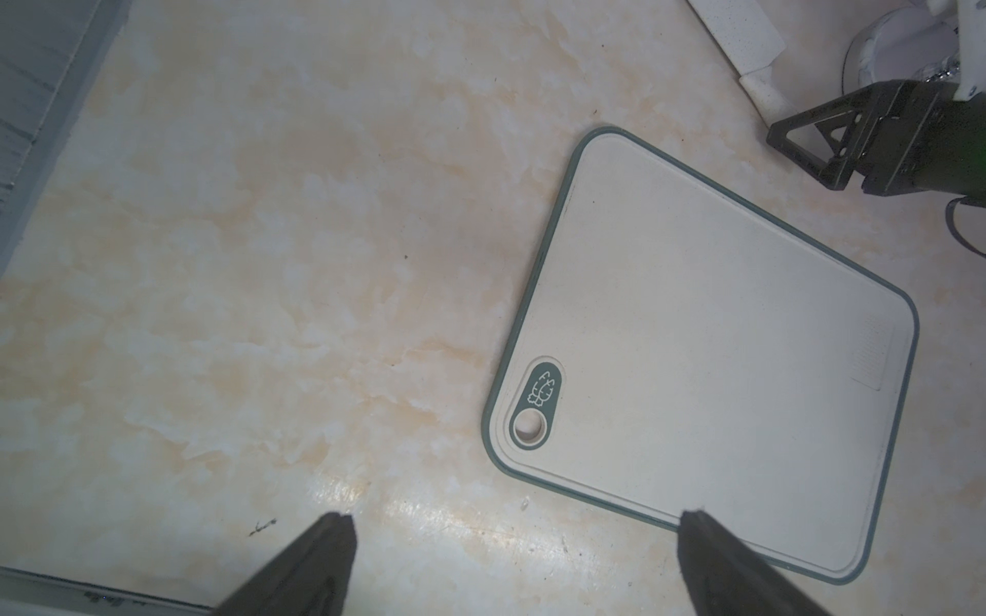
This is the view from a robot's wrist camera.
[request] Give me the side offset to the cutting board located at (694, 346), measured from the fingertips. I need it in inches. A rough figure will do. Return JSON. Use signs: + is right.
[reply] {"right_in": 7}
[request] Tell me if the drawn emblem located at (542, 389) is further right than the fingers. Return JSON.
[reply] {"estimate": true}
[request] How far should I advance the hand so its fingertips are level with the drawn emblem located at (542, 389)? I need it in inches. A rough figure will do. Return JSON.
[reply] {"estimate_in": 6}
[request] After going 4.5 in forward, am I still short of the cutting board located at (694, 346)? Return JSON.
[reply] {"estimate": true}
